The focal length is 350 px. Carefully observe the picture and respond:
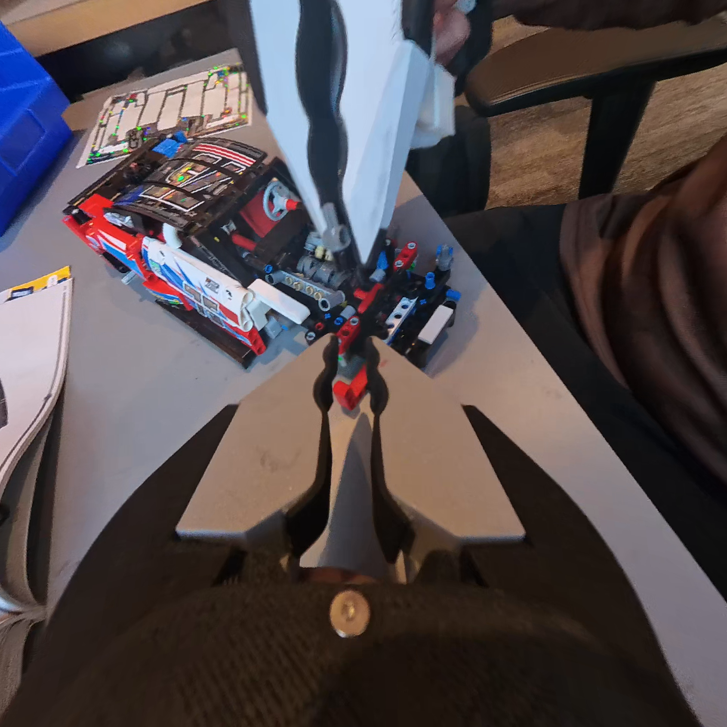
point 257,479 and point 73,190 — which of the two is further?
point 73,190

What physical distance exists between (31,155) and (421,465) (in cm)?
50.4

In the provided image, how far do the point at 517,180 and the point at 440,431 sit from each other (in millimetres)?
1469

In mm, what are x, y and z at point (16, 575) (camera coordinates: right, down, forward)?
(-170, 104, 162)

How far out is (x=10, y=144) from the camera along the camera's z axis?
1.093 feet

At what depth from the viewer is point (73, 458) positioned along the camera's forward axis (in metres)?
0.20

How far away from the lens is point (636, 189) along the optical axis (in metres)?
1.19

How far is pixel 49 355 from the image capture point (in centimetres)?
24.7

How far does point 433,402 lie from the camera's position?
0.10 metres

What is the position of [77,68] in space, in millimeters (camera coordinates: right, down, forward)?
(-387, -397, 468)

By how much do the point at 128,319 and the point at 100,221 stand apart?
2.69 inches

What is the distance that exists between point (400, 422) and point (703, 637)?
0.513ft

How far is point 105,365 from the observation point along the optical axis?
0.24 meters

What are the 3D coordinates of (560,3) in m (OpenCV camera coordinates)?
(0.112, -0.205, 0.207)

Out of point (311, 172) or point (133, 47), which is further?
point (133, 47)

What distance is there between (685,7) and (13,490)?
480mm

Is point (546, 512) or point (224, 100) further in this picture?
point (224, 100)

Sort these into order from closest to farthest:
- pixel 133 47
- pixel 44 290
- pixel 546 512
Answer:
pixel 546 512 < pixel 44 290 < pixel 133 47

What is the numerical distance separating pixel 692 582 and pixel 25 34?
2.502 ft

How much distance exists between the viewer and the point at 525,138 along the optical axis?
4.583 feet

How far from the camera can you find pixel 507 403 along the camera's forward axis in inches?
7.43

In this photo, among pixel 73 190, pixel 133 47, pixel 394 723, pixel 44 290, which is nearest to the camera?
pixel 394 723

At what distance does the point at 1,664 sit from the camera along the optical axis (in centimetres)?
13.9
